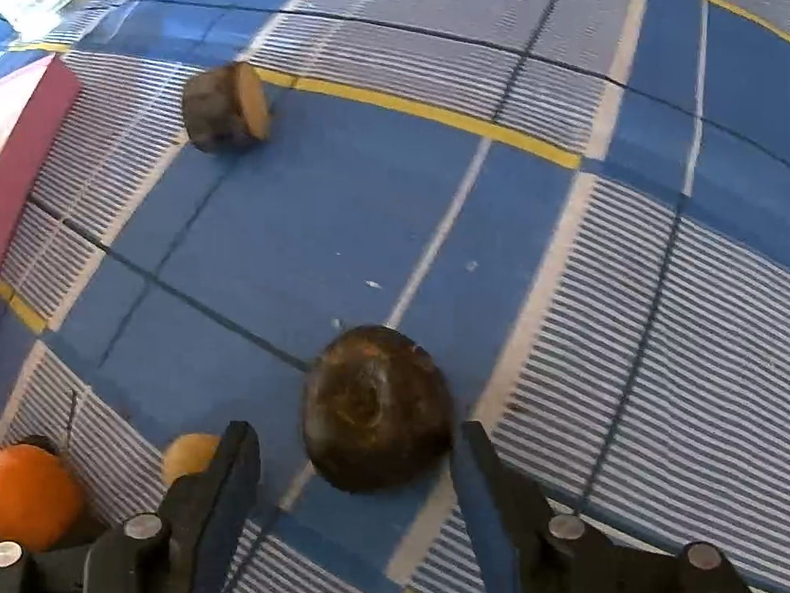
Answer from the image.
> From this photo, how wide is the dark brown round fruit located at (374, 394)? Round it.
0.04 metres
> Estimate depth: the dark brown round fruit located at (374, 394). Round it.
0.13 metres
